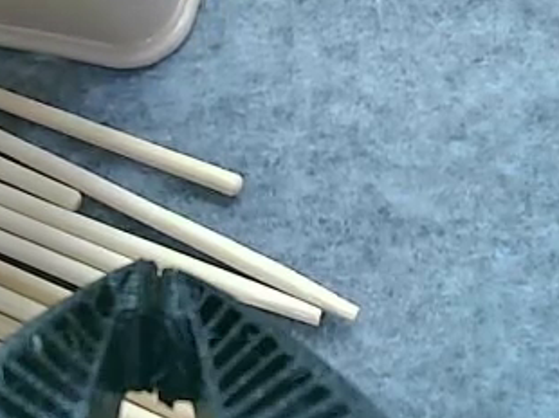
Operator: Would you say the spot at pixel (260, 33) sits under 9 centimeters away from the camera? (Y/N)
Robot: N
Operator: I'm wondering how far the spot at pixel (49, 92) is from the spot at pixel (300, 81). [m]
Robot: 0.070 meters
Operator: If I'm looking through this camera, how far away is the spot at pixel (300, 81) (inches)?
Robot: 8.6 inches
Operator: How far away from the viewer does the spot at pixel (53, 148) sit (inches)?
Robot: 8.4 inches
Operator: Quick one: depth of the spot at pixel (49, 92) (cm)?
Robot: 22.3 centimeters
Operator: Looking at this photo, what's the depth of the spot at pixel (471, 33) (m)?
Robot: 0.224 meters
